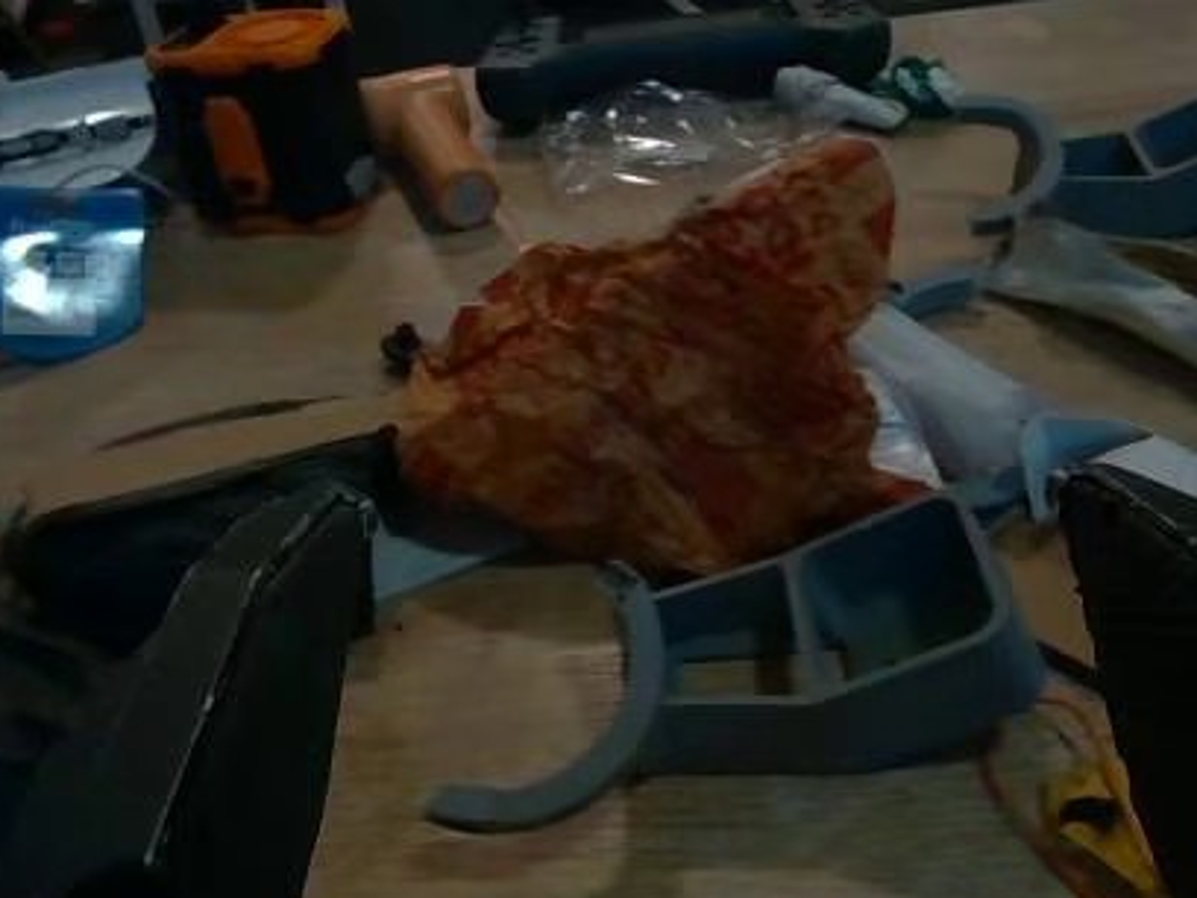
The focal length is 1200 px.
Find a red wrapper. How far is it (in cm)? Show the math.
Location: (664, 382)
Edges: (414, 490), (867, 319)
Span in the image = √((867 − 414)² + (490 − 319)²) = 484 px
True span ≈ 13.2 cm
Depth = focal length × true span / span in the image = 1200 × 13.2 / 484 = 32.7 cm
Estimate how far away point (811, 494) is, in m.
0.302
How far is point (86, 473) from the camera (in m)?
0.337
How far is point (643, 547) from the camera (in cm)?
31.5
